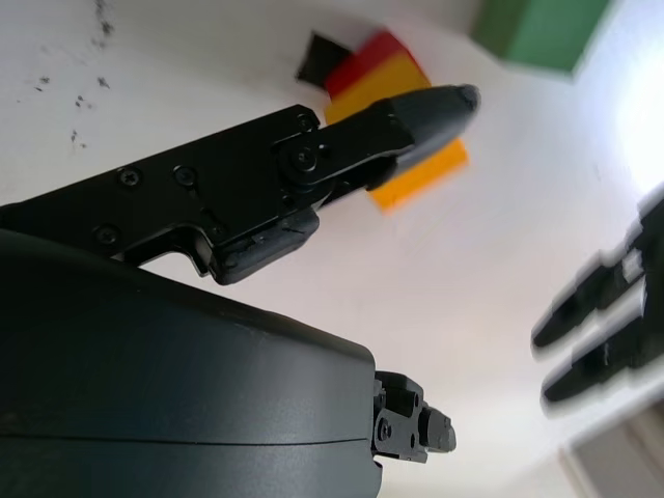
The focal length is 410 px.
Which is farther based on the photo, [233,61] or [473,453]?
[473,453]

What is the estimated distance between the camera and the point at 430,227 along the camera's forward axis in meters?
0.338

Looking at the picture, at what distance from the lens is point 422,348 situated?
441mm

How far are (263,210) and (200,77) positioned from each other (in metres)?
0.189

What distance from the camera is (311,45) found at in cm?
23.5

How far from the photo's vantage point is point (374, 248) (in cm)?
34.3

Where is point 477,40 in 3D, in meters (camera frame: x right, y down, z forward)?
(0.081, -0.123, 0.238)

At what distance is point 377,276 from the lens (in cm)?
36.4

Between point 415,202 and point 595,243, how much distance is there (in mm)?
196

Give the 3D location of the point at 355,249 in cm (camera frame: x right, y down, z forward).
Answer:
(1.2, -0.1, 34.1)

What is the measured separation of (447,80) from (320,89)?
0.083 meters

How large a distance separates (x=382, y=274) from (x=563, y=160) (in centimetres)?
17.2

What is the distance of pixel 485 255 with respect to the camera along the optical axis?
37.0cm

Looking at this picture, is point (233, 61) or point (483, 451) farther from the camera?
point (483, 451)

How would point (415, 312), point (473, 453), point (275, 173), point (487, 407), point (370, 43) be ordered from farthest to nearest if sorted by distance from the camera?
point (473, 453), point (487, 407), point (415, 312), point (370, 43), point (275, 173)

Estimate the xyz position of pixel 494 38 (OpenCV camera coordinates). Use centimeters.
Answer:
(8.3, -11.5, 22.0)

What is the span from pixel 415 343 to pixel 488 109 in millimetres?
252

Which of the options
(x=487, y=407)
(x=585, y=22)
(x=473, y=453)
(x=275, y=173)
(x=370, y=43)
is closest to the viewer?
(x=275, y=173)

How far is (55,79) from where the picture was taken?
228 millimetres

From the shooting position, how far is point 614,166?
32.9cm

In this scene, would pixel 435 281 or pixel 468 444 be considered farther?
pixel 468 444

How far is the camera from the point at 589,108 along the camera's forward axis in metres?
0.291

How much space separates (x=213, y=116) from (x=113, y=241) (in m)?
0.203
